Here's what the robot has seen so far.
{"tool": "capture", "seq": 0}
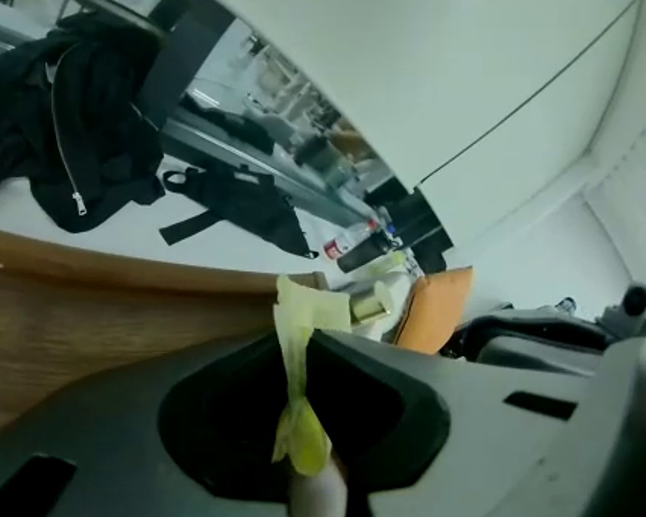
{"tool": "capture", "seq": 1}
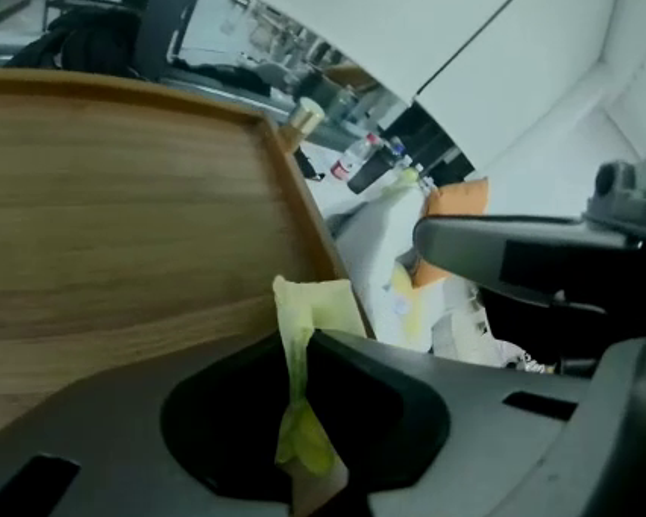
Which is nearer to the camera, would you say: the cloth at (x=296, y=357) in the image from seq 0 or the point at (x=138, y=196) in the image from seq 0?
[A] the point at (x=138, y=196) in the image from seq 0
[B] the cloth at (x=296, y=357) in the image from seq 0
B
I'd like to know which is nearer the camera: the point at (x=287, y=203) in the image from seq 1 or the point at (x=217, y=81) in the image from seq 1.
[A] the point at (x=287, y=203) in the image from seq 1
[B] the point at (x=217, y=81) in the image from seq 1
A
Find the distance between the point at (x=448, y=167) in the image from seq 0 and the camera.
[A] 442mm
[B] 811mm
B
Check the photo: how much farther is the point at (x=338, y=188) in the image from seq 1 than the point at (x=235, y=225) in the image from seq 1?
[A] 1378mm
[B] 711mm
B
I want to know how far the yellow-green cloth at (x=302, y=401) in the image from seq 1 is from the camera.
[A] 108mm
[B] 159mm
A
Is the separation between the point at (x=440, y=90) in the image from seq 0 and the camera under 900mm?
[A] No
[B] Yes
B
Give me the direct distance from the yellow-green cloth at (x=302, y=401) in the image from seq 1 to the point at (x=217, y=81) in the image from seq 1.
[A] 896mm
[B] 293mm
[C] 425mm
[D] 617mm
A
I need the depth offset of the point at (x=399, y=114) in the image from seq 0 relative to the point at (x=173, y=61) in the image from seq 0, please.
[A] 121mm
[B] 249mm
B
